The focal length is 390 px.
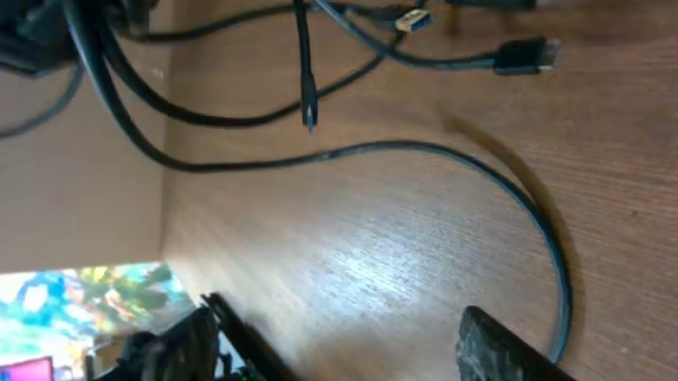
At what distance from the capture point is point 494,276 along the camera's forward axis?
212mm

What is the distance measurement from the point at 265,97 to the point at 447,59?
0.822 feet

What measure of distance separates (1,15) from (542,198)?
0.792 ft

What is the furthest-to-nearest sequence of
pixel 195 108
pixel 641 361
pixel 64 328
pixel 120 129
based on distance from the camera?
pixel 64 328, pixel 120 129, pixel 195 108, pixel 641 361

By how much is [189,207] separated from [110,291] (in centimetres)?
202.8

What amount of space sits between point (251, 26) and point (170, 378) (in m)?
0.470

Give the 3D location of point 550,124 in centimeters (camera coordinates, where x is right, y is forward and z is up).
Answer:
(10.3, 18.8, 3.2)

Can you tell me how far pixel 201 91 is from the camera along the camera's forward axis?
622 mm

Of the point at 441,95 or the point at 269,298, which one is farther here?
the point at 269,298

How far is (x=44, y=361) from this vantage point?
194.5 cm

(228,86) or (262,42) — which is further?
(228,86)

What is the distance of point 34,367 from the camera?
191.7cm

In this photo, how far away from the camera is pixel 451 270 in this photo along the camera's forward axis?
23.4 cm

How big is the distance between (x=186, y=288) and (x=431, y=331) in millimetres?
565

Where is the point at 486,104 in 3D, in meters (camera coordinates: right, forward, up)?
(0.083, 0.216, 0.048)

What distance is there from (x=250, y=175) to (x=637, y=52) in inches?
15.25

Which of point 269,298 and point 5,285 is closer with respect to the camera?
point 269,298

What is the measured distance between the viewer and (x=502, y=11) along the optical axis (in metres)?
0.208

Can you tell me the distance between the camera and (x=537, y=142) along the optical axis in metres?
0.193

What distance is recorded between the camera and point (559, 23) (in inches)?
7.28

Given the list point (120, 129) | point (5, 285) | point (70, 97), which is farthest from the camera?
point (5, 285)

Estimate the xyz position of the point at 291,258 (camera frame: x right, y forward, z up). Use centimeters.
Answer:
(-4.8, 38.8, -6.9)

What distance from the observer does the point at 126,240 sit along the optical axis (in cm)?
80.5
